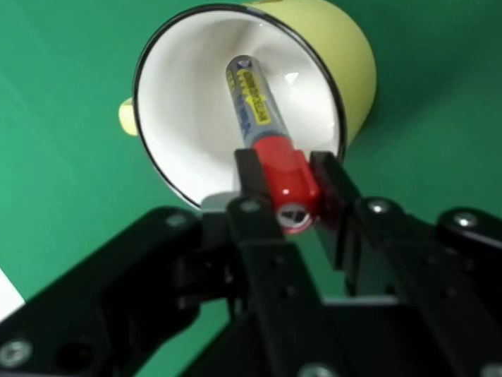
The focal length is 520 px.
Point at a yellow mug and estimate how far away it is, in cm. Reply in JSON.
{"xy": [290, 30], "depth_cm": 18.9}
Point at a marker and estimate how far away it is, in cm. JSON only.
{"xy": [265, 134], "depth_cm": 18.3}
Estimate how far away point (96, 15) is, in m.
0.342
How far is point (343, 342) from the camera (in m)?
0.085
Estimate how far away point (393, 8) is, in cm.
24.9
